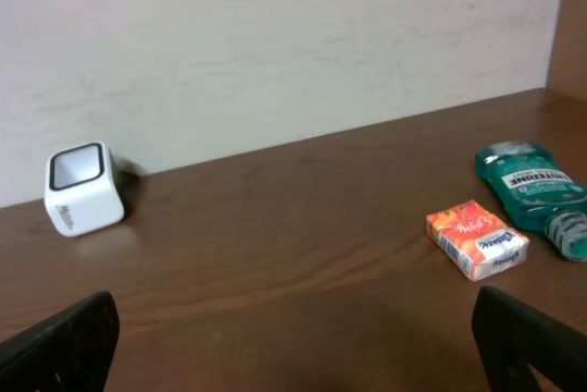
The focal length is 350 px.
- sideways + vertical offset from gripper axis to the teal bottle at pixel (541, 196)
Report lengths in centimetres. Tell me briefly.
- You'd move 23.3 centimetres to the right and 6.5 centimetres down.
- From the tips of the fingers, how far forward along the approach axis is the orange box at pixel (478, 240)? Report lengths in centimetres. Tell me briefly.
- Close to 18.8 centimetres.
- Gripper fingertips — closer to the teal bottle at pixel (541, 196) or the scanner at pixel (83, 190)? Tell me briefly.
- It's the teal bottle that's closer.
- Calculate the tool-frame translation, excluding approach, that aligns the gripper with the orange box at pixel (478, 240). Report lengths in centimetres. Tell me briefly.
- Move 16.2 centimetres to the right and 9.0 centimetres down.
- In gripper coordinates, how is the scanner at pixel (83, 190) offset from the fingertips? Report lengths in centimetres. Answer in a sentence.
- You'd move 26.2 centimetres to the left, 10.7 centimetres down and 33.0 centimetres forward.
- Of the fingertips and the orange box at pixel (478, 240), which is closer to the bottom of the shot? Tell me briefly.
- The fingertips are nearer the bottom of the shot than the orange box at pixel (478, 240).
